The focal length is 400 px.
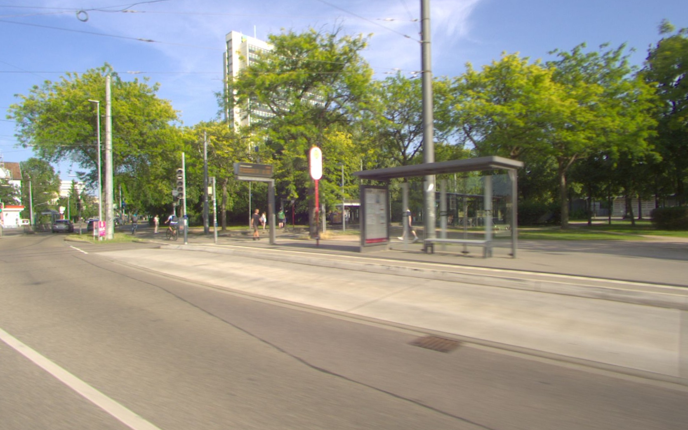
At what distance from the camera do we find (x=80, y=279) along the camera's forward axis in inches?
380

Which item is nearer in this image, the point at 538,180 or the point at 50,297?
the point at 50,297

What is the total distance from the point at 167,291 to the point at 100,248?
13.2 m

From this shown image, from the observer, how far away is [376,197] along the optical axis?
519 inches

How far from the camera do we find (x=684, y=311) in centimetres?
597

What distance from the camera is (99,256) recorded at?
15.1m

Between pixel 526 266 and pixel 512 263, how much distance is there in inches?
21.0

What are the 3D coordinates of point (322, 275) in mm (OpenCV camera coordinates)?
(-529, 1383, 9605)

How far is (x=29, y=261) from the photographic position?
13608 millimetres

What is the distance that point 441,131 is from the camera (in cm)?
2508

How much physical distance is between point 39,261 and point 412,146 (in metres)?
25.5

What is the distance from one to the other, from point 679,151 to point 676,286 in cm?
3645

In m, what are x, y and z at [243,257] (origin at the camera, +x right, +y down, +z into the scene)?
(-3.36, 1.36, 13.35)

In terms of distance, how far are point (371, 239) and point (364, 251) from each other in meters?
0.48

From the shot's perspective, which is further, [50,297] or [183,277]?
[183,277]

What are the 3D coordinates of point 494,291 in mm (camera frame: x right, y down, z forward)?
(2706, 1329, 7444)

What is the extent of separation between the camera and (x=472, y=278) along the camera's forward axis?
817 cm

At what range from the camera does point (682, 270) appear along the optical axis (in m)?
8.97

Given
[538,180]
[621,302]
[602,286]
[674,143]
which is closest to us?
[621,302]

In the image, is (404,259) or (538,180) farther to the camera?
(538,180)

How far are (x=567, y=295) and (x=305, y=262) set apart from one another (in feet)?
21.6

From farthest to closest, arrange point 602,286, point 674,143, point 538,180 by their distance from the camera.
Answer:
point 538,180, point 674,143, point 602,286

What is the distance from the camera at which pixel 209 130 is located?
117ft
